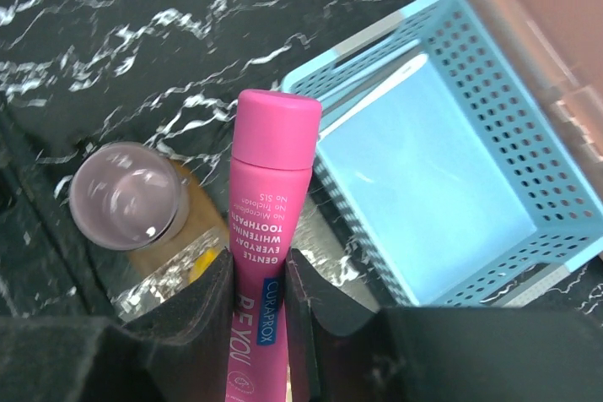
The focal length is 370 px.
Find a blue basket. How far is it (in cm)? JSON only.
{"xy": [461, 192], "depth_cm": 42.3}
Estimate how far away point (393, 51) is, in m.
0.42
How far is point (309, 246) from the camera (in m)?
0.41
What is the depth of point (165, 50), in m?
0.42
